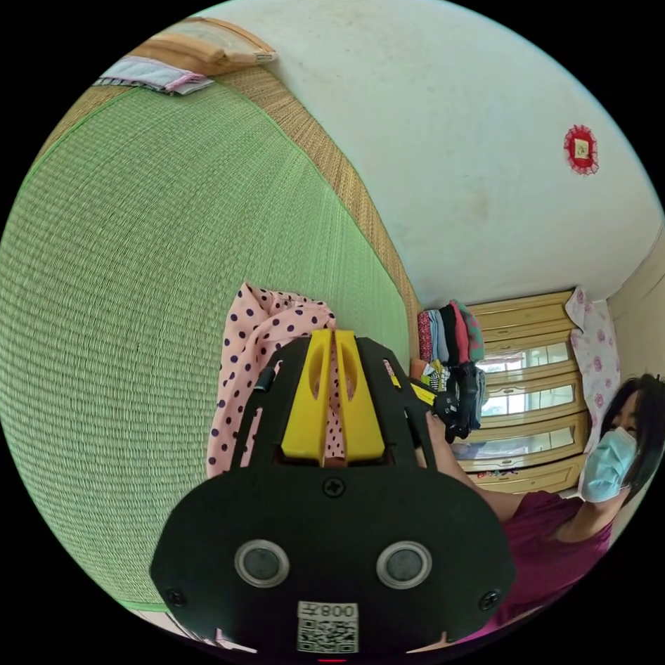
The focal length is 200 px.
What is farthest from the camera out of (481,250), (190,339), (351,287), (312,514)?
(481,250)

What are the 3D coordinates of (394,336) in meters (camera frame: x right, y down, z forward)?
(0.234, 0.013, 0.725)

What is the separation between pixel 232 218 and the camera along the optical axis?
0.193 m

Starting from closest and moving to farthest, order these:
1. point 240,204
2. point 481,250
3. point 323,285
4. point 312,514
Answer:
point 312,514 → point 240,204 → point 323,285 → point 481,250

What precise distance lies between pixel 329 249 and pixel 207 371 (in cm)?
31.9

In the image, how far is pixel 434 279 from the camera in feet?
4.272

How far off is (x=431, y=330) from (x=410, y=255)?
532 millimetres

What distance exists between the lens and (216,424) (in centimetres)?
13.6

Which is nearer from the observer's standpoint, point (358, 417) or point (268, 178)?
point (358, 417)

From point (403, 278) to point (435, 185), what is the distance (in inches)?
20.95

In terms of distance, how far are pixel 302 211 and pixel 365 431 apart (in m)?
0.358

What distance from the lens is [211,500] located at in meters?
0.038

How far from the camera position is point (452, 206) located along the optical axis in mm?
694

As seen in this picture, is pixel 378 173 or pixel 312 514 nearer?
pixel 312 514

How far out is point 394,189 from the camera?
0.665m

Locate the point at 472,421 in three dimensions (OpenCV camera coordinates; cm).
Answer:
(87.8, 54.7, 97.6)

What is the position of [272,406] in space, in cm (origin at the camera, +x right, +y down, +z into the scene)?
(-2.4, 3.0, 7.5)

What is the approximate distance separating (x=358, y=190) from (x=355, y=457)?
756mm

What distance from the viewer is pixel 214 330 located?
0.169 meters

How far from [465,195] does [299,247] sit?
83.7 centimetres

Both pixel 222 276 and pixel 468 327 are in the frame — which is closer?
pixel 222 276

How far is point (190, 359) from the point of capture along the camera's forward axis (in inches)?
5.72

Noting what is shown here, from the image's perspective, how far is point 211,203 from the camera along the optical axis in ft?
0.554
